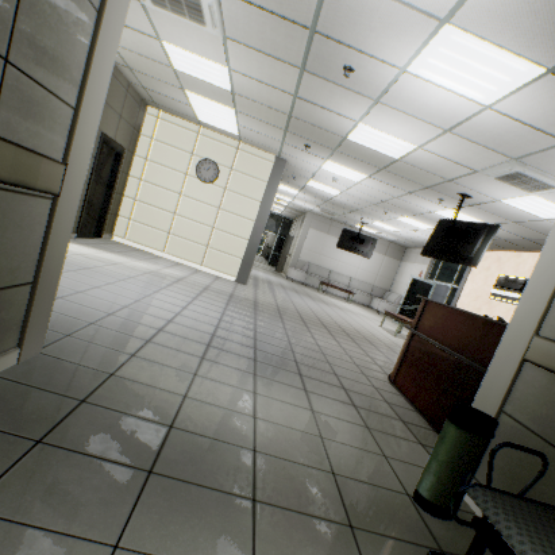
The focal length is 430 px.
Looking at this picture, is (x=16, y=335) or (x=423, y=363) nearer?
(x=16, y=335)

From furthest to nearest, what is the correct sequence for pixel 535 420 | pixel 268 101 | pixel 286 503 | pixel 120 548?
pixel 268 101 > pixel 535 420 > pixel 286 503 > pixel 120 548

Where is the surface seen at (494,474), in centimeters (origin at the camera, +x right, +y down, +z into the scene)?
(137, 125, 254)

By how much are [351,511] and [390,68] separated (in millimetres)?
4404

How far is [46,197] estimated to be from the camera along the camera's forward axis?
243 centimetres

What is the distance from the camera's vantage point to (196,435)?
93.7 inches

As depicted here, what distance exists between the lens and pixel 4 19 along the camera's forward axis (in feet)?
5.81

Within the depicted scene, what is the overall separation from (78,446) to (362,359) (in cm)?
516

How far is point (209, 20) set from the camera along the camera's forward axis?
5.24 m

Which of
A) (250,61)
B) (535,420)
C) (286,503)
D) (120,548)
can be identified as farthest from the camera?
(250,61)

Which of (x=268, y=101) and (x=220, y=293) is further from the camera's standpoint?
(x=220, y=293)

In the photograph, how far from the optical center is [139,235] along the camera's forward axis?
1126cm

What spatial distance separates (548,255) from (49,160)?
3.00 m

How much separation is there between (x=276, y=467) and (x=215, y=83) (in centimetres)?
669

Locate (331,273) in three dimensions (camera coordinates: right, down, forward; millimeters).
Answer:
(2609, -51, 20841)

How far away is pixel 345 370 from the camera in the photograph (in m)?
5.36

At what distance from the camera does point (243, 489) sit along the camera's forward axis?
78.2 inches

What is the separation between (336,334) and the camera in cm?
834

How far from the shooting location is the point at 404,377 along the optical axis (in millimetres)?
5143

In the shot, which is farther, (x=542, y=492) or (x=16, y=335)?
(x=16, y=335)

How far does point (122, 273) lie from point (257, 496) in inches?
217

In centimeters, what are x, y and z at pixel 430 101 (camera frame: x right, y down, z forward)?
(176, -196, 523)

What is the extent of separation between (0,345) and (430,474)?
99.4 inches
